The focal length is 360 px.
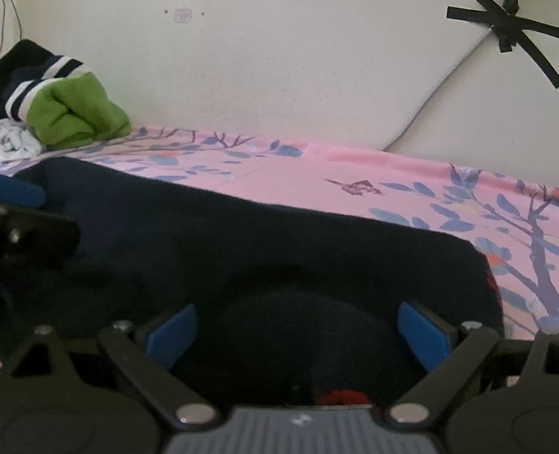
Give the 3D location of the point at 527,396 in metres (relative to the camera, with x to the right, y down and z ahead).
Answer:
(0.046, 0.032, 0.051)

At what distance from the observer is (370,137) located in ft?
1.712

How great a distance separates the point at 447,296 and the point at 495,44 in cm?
45.0

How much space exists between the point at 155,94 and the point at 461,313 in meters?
0.635

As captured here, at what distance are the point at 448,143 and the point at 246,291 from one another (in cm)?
44.7

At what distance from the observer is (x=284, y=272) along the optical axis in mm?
160

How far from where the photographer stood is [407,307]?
0.126 meters

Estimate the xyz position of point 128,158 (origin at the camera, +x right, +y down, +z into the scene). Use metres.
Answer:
(-0.213, -0.095, 0.472)

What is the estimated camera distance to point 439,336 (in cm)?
9.8

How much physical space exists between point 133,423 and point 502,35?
563 mm

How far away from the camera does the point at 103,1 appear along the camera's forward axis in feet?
1.855

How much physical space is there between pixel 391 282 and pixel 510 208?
0.377 metres

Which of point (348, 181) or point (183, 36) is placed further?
point (183, 36)

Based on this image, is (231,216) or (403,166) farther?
(403,166)

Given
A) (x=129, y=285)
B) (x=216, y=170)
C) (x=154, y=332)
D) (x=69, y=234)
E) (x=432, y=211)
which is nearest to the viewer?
(x=154, y=332)

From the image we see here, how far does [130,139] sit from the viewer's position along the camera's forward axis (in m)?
0.591

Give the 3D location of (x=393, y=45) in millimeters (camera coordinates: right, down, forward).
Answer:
(159, -260, 456)

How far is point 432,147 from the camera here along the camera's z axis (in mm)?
493

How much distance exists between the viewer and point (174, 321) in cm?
10.8

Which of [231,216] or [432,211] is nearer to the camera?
[231,216]

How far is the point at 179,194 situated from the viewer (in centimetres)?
19.6

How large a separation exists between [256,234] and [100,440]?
135mm

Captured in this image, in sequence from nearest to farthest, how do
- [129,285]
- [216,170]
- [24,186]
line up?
[129,285] < [24,186] < [216,170]
